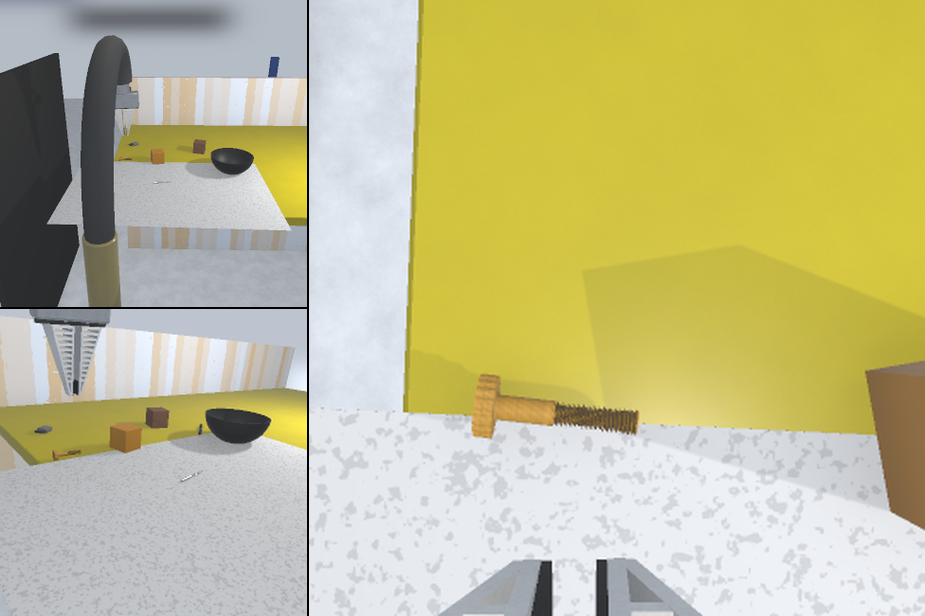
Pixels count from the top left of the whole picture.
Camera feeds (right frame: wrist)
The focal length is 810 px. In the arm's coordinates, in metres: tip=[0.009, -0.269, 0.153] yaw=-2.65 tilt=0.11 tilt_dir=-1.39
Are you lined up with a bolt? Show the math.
Bolt: pixel (541, 411)
Where the gripper would land: (574, 480)
Error right in the image ≈ -0.009 m
Error up in the image ≈ 0.023 m
Image right, in the arm's axes = (cos(yaw), sin(yaw)) = (cos(-2.65), sin(-2.65)) = (-0.882, -0.472)
Image up, in the arm's axes = (-sin(yaw), cos(yaw)) = (0.472, -0.882)
Move = error right * image right + error up * image up = -0.009 * (-0.882, -0.472) + 0.023 * (0.472, -0.882) = (0.019, -0.016) m
Target = tip + move = (0.009, -0.269) + (0.019, -0.016) = (0.028, -0.285) m
Length of the move = sqrt(0.019^2 + (-0.016)^2) = 0.025 m
Lined up (within 0.02 m)? 0.025 >= 0.02, so no
